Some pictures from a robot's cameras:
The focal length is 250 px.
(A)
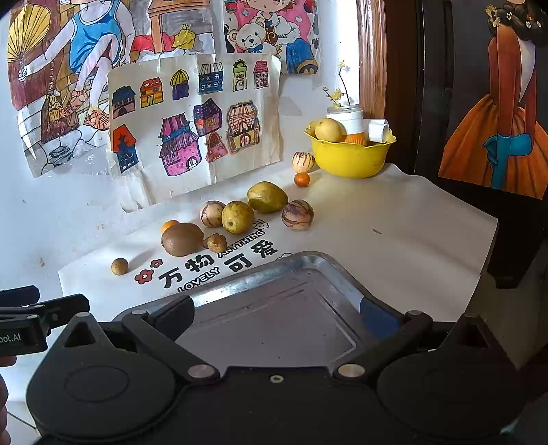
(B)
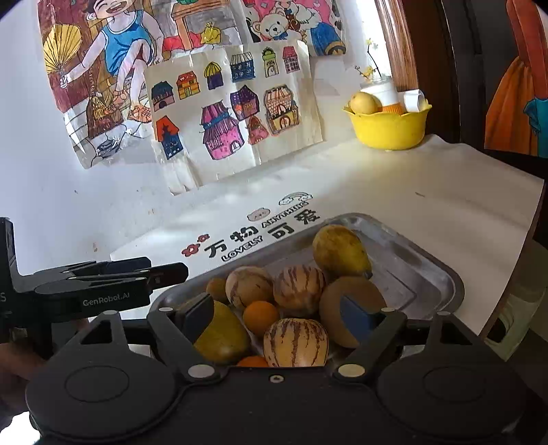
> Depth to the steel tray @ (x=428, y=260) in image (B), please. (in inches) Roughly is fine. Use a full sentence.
The z-distance from the camera to the steel tray @ (x=428, y=260) in image (B) is 9 inches.
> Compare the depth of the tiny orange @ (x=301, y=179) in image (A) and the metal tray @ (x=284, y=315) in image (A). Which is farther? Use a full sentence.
Comparing how far the tiny orange @ (x=301, y=179) in image (A) and the metal tray @ (x=284, y=315) in image (A) are from the camera, the farther is the tiny orange.
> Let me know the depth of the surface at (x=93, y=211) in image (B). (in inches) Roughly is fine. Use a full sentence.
Along the camera's viewing axis, the surface at (x=93, y=211) in image (B) is 16 inches out.
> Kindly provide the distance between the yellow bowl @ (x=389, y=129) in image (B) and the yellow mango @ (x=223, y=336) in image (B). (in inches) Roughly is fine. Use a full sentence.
distance from the yellow bowl @ (x=389, y=129) in image (B) to the yellow mango @ (x=223, y=336) in image (B) is roughly 19 inches
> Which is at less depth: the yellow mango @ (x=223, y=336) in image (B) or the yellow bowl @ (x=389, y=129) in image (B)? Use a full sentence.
Of the two, the yellow mango @ (x=223, y=336) in image (B) and the yellow bowl @ (x=389, y=129) in image (B), the one nearest the camera is the yellow mango.
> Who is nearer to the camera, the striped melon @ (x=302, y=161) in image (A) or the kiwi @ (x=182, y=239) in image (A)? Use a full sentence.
Looking at the striped melon @ (x=302, y=161) in image (A) and the kiwi @ (x=182, y=239) in image (A), what sits nearer the lens is the kiwi.
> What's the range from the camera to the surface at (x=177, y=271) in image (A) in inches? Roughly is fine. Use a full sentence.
Looking through the camera, the surface at (x=177, y=271) in image (A) is about 14 inches away.
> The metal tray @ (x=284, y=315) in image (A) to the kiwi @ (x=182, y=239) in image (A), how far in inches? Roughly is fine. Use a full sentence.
The real-world distance between the metal tray @ (x=284, y=315) in image (A) and the kiwi @ (x=182, y=239) in image (A) is approximately 7 inches.
